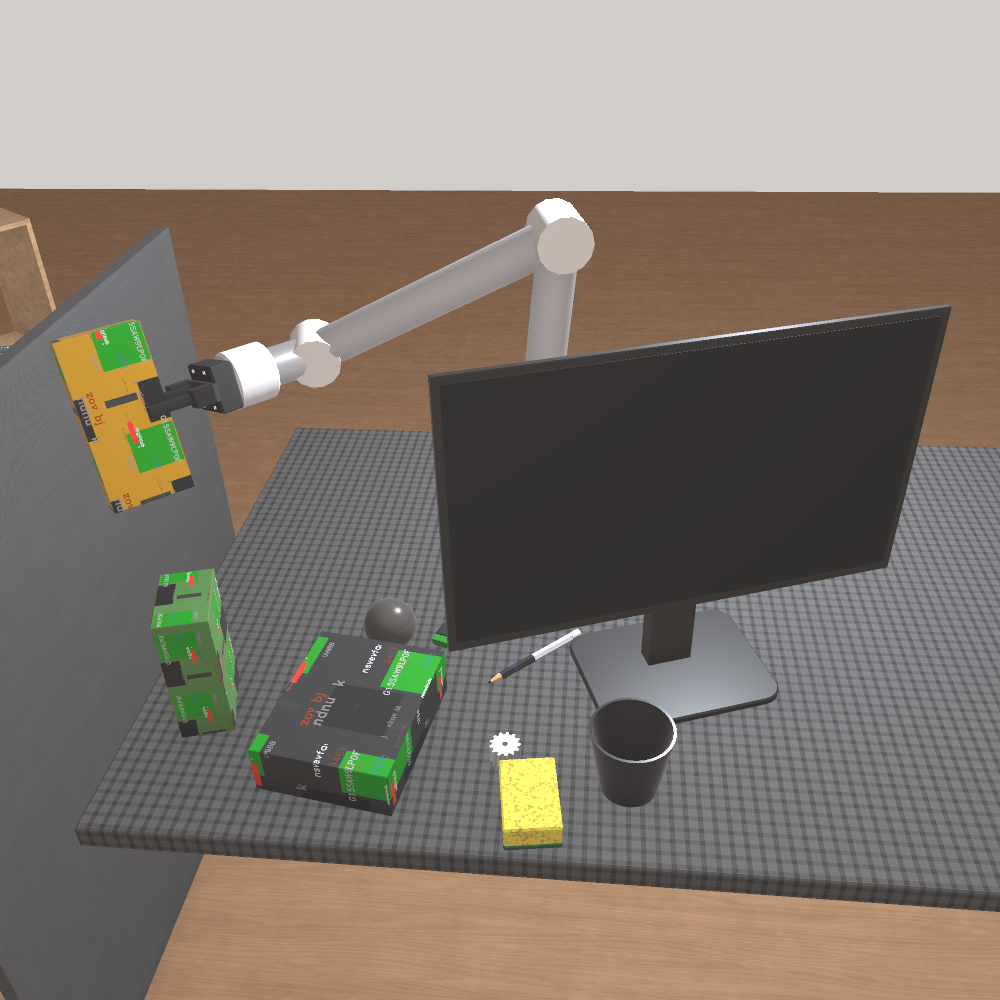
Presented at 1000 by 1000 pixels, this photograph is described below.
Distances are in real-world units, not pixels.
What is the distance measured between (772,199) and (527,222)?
4317 millimetres

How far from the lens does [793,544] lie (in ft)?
3.70

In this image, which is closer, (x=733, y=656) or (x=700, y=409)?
(x=700, y=409)

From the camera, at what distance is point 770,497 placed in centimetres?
107.9

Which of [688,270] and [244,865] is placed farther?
[688,270]

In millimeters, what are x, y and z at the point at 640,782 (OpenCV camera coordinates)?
(144, 289, 995)

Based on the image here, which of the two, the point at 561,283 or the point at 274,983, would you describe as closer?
the point at 561,283

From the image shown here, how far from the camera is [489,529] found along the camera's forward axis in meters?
1.00

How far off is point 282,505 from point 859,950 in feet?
3.92

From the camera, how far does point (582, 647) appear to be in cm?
122.1

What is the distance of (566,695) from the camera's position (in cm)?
116.6

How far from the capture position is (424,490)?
5.082ft

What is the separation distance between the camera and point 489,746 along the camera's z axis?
3.516 feet

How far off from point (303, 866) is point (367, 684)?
0.83m

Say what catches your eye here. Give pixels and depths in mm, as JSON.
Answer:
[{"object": "cup", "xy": [632, 741], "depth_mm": 1064}]

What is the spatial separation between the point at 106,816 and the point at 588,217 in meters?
4.27

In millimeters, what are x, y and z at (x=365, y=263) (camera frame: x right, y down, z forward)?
(-605, -1065, 4374)

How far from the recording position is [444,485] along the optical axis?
962 mm
